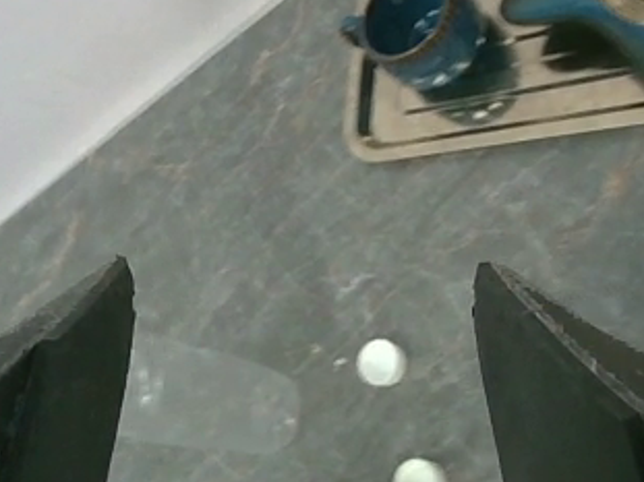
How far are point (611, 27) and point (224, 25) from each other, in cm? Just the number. 40.4
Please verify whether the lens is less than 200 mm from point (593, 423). Yep.
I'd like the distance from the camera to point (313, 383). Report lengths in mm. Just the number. 616
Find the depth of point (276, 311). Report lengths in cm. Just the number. 65.7
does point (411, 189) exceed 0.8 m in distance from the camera Nope.
